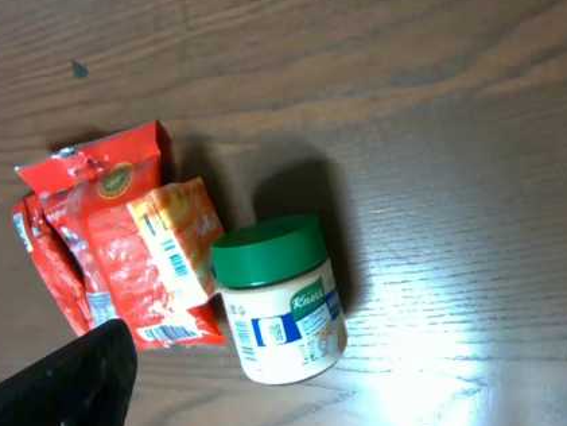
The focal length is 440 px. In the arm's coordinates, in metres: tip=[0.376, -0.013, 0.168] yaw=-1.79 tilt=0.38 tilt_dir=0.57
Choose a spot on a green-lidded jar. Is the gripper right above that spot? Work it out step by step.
Green-lidded jar: at (271, 259)
Where the gripper would land: (425, 199)
Gap right in the picture ≈ -0.074 m
Gap up in the picture ≈ -0.025 m
Picture right, in the arm's axes = (cos(yaw), sin(yaw)) = (cos(-1.79), sin(-1.79)) = (-0.217, -0.976)
Picture up, in the arm's axes = (-sin(yaw), cos(yaw)) = (0.976, -0.217)
Move = gap right × picture right + gap up × picture up = -0.074 × (-0.217, -0.976) + (-0.025) × (0.976, -0.217) = (-0.008, 0.078) m
Goal = tip + move = (0.376, -0.013) + (-0.008, 0.078) = (0.368, 0.065) m
Distance to move = √((-0.008)² + 0.078²) = 0.078 m
Lined up (within 0.02 m)? 0.078 ≥ 0.02, so no
